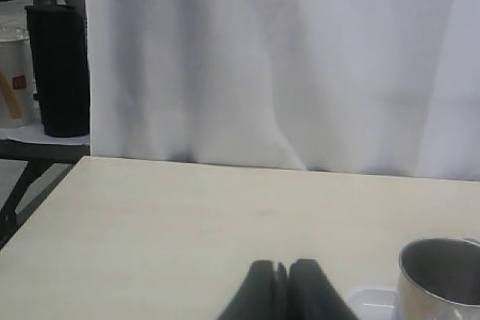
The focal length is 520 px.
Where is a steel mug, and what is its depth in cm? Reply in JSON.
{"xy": [459, 288], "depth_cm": 40.7}
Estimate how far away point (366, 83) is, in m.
0.647
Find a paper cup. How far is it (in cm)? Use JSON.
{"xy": [5, 64], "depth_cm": 74.9}
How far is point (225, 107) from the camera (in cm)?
65.9
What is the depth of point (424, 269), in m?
0.406
